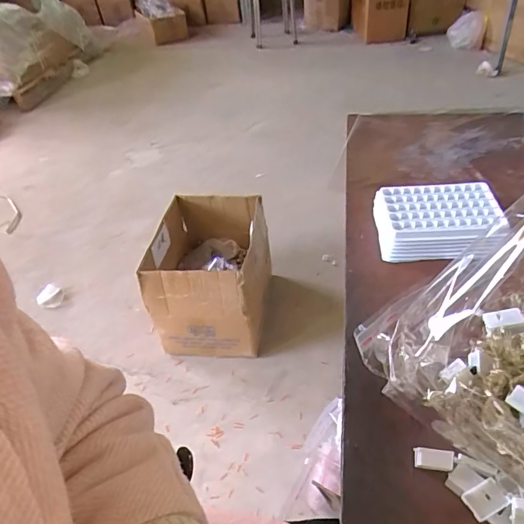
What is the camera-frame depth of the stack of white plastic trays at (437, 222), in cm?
49.7
